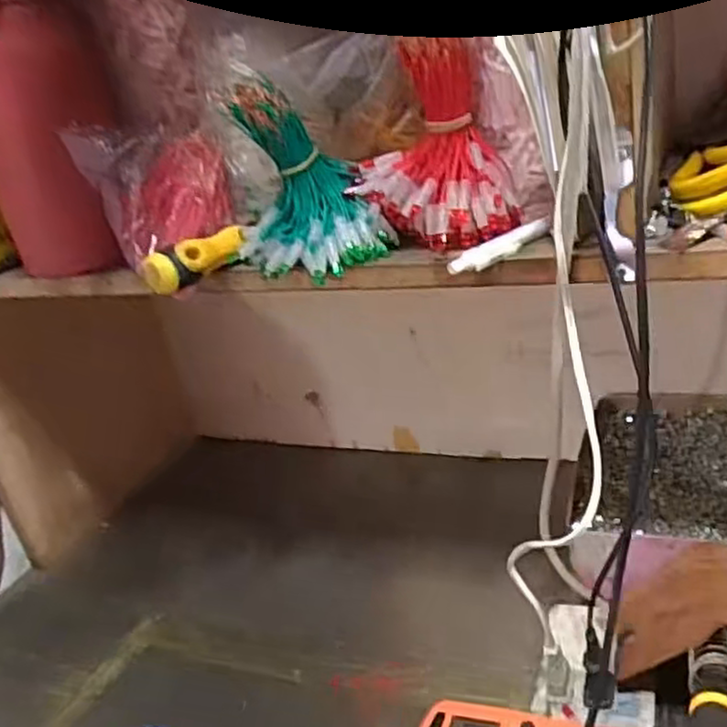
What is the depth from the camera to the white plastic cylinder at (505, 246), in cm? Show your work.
Opposite edges: (447, 271), (551, 226)
Actual size across the line of sight ≈ 6.5 cm
Size in pixels = √((551 - 447)² + (271 - 226)²) = 113 px
Focal length ≈ 730 px
Depth = focal length × actual size / size in pixels = 730 × 6.5 / 113 = 42.0 cm
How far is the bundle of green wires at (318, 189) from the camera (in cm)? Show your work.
Opposite edges: (239, 70), (361, 265)
Actual size across the line of sight ≈ 14.5 cm
Size in pixels = √((361 - 239)² + (265 - 70)²) = 230 px
Depth = focal length × actual size / size in pixels = 730 × 14.5 / 230 = 46.0 cm
